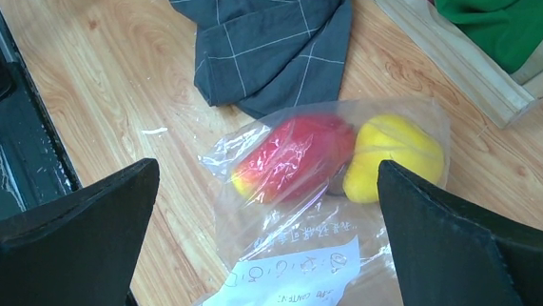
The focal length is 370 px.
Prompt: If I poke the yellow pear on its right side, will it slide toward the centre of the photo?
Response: yes

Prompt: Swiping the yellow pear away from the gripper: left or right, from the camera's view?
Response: right

